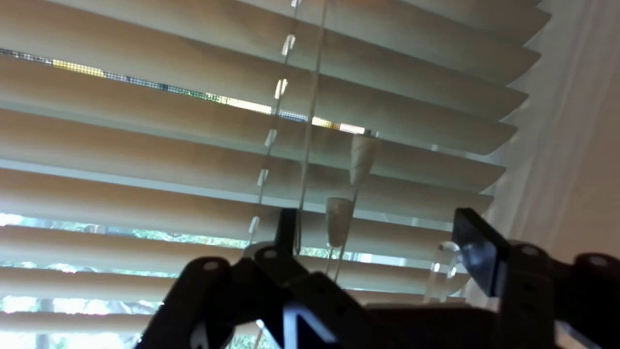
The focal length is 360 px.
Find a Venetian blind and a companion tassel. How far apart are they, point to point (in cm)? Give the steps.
Venetian blind: pixel (121, 141), depth: about 14.3 cm
Companion tassel: pixel (364, 157), depth: about 16.8 cm
Gap across the image: about 10.1 cm
Depth gap = 16.8 - 14.3 = 2.5 cm
Straight-line distance = sqrt(gap across the image^2 + depth gap^2) = sqrt(10.1^2 + 2.5^2) = 10.4 cm
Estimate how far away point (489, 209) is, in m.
0.196
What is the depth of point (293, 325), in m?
0.098
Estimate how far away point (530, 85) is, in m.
0.180
